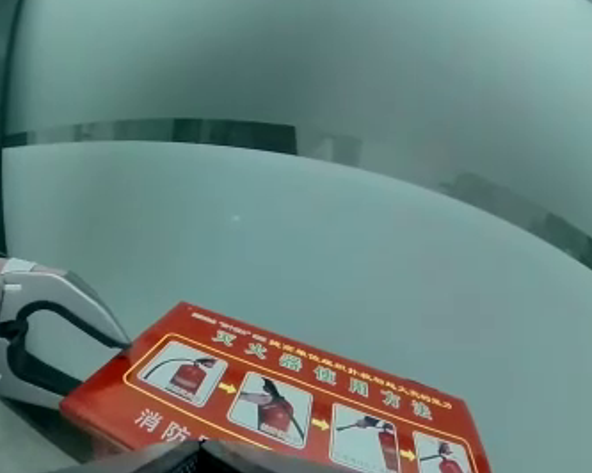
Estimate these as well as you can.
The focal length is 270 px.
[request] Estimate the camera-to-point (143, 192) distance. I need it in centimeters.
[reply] 38.1
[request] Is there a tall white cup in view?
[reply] no
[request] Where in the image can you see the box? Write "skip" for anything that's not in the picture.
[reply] (313, 406)
